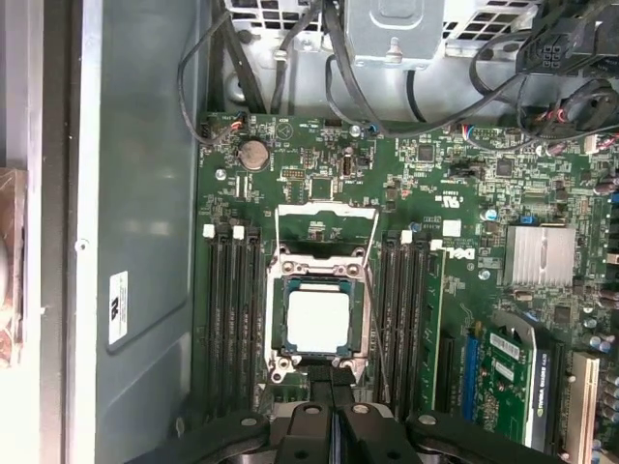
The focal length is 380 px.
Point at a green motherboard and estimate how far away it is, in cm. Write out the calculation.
Location: (446, 215)
Endpoints: (196, 270), (598, 295)
Size in pixels = √((598 - 196)² + (295 - 270)²) = 403 px
Actual size ≈ 30.4 cm
Depth = focal length × actual size / size in pixels = 380 × 30.4 / 403 = 28.7 cm
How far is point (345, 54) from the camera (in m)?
0.204
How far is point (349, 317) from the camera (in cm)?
27.8
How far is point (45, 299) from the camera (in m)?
0.129
